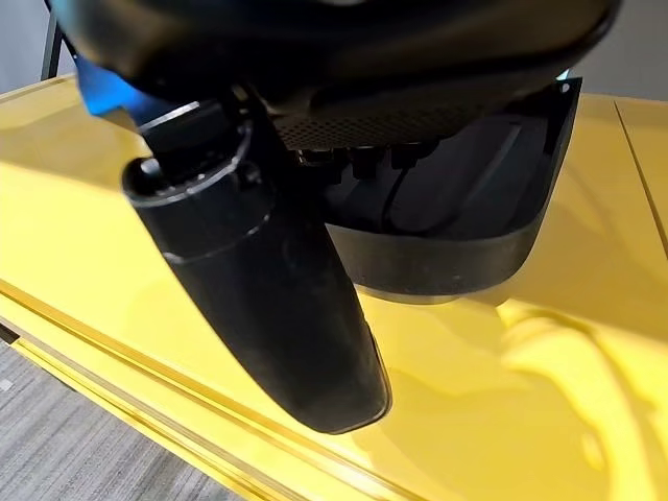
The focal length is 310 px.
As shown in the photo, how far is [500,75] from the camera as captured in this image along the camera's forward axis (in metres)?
0.050

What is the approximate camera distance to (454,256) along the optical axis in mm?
126

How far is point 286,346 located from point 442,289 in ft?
0.261

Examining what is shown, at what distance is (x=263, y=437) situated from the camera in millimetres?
130

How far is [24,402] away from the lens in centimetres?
80.9

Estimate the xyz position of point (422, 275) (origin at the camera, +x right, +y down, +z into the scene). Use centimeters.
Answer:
(3.6, 0.6, 13.0)

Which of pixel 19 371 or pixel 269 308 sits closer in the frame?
pixel 269 308

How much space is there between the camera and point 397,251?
0.125 metres

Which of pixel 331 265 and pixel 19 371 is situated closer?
pixel 331 265

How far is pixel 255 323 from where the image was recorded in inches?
2.82

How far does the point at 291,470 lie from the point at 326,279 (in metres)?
0.088

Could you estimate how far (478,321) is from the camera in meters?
0.168

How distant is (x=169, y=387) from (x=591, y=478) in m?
0.177

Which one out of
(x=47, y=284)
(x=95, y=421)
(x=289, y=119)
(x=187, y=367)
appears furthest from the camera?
(x=95, y=421)

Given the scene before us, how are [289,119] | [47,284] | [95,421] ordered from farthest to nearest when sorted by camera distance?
1. [95,421]
2. [47,284]
3. [289,119]

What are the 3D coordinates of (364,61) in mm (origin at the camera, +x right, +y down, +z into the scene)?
(5, -29, 46)

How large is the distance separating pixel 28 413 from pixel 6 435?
0.060 metres

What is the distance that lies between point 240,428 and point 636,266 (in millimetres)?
241

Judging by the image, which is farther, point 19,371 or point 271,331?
point 19,371

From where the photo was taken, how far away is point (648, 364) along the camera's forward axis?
145mm

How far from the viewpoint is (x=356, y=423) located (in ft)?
0.315

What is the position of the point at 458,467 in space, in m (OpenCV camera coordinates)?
(0.047, 0.078, 0.118)

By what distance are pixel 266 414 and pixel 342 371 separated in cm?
7.0
